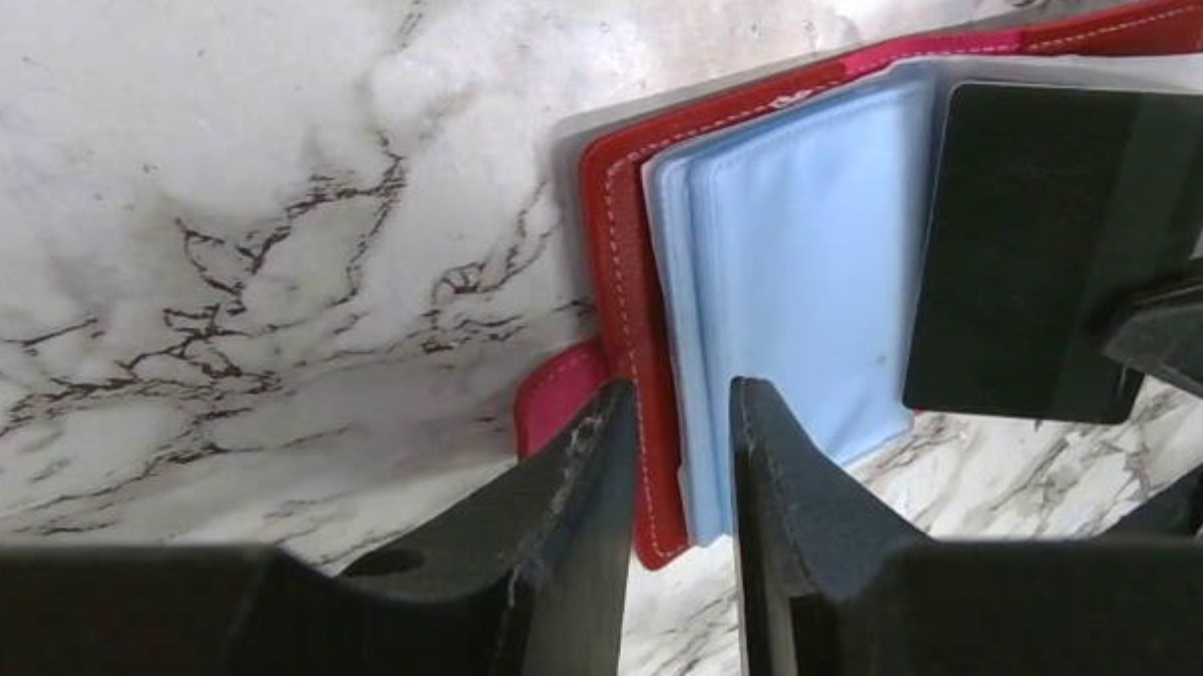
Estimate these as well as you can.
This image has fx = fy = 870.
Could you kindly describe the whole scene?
A red and pink holder with pale stitching lies open on a white and grey surface with dark veins. Its translucent sleeves appear light blue, and a dark rectangular card is at the right. Dark gripper jaws extend into view from the bottom, and another dark gripper part is visible at the right edge.
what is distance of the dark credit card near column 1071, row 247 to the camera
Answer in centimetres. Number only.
18.2
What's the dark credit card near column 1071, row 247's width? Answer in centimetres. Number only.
5.3
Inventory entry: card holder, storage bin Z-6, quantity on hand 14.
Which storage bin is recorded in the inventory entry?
Storage bin Z-6.
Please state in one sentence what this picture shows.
The picture shows an open red and pink card holder with clear plastic sleeves and a dark card, seen past dark gripper jaws above a marble-patterned surface.
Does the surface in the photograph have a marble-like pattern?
Yes, the surface has a marble-like pattern.
